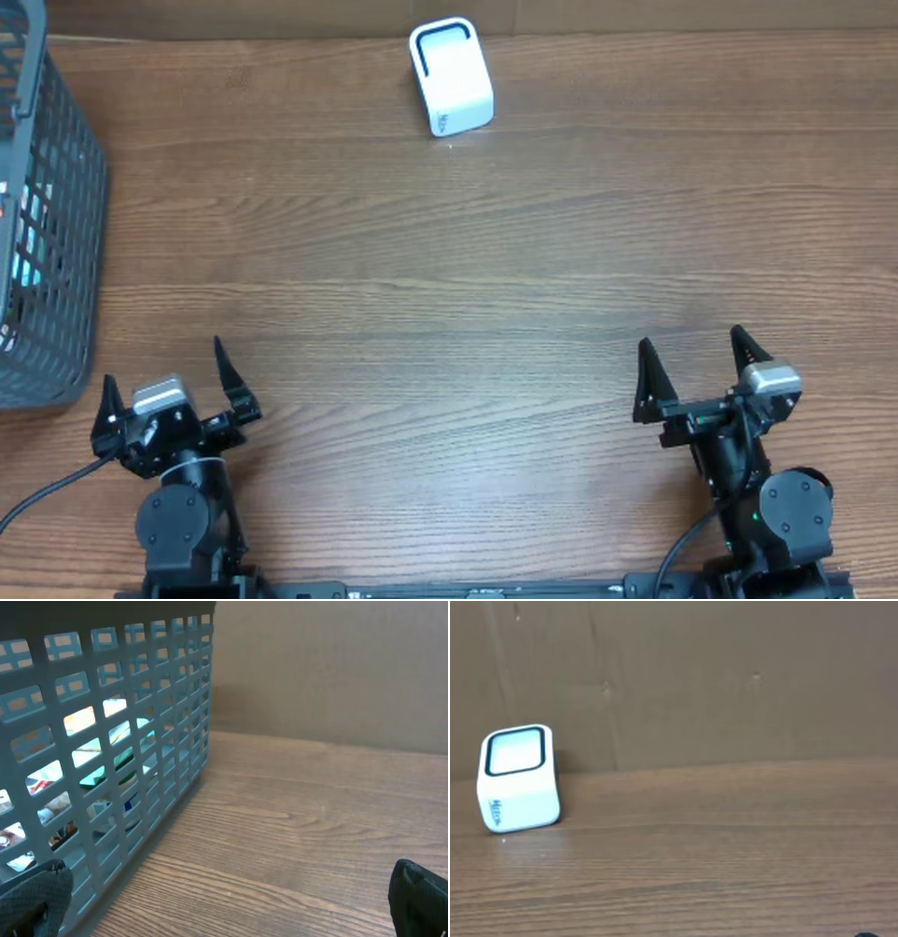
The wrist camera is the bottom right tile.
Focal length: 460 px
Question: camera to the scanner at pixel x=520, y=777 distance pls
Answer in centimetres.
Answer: 51.6 cm

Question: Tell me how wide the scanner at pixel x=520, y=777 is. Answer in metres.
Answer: 0.089 m

